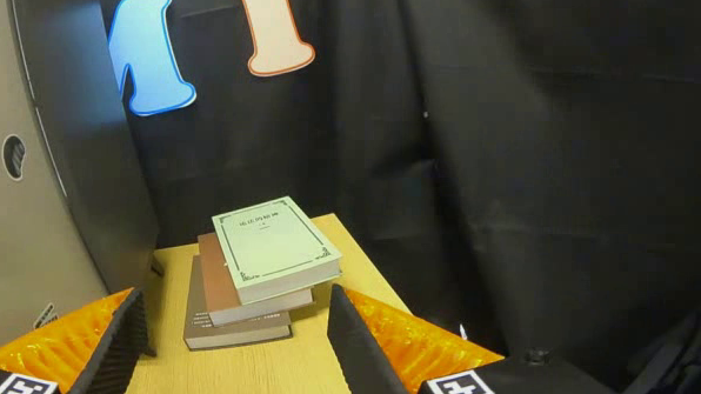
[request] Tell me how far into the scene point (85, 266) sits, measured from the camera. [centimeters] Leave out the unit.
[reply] 30.4
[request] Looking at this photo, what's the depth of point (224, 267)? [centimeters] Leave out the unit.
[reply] 56.0
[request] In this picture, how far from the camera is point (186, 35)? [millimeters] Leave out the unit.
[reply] 634
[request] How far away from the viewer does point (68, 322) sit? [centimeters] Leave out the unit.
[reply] 9.5
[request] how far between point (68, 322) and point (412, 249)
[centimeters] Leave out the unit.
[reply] 84.5
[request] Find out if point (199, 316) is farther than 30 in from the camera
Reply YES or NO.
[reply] NO.
